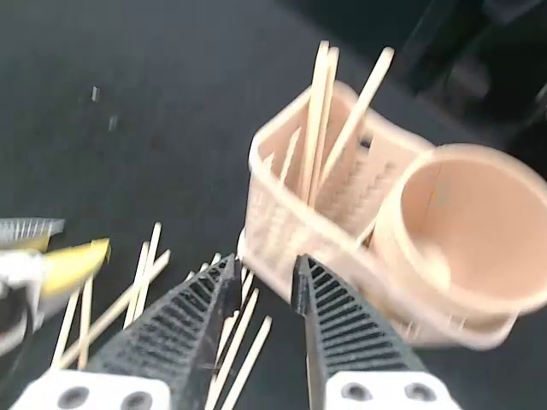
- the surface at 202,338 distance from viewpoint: 9.2 cm
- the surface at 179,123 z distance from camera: 35.2 cm
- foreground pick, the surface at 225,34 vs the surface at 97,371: the surface at 97,371
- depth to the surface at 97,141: 33.8 cm
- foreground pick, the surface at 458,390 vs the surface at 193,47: the surface at 458,390
